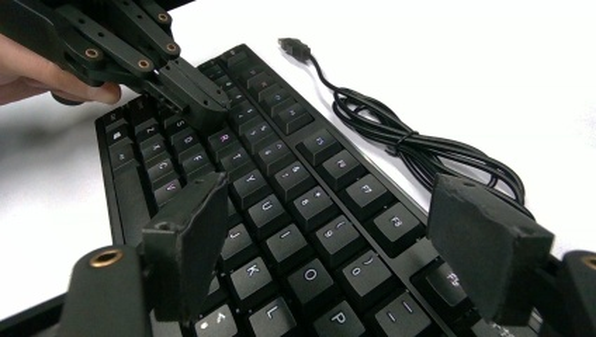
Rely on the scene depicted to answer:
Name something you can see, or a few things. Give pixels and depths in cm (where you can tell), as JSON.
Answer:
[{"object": "cable", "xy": [423, 148]}, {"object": "USB plug", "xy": [294, 47], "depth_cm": 24.3}]

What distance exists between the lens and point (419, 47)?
0.753ft

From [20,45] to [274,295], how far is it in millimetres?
180

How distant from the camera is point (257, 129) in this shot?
173 millimetres

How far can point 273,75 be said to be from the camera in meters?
0.209

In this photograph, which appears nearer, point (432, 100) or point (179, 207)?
point (179, 207)

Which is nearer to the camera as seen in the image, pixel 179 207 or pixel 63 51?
pixel 179 207

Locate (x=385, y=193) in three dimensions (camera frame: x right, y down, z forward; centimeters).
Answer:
(3.8, 1.1, 13.1)

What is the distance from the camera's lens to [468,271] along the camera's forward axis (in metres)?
0.076

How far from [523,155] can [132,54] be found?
20.9cm

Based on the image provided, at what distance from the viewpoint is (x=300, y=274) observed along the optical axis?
11.7cm

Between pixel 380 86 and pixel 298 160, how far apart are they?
94 mm

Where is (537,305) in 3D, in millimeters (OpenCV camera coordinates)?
(48, 27, 61)

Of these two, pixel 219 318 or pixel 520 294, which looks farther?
pixel 219 318

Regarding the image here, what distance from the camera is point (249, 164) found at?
15.9 cm

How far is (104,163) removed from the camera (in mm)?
193

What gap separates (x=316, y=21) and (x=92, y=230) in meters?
0.245

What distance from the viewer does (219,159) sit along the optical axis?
0.551 ft
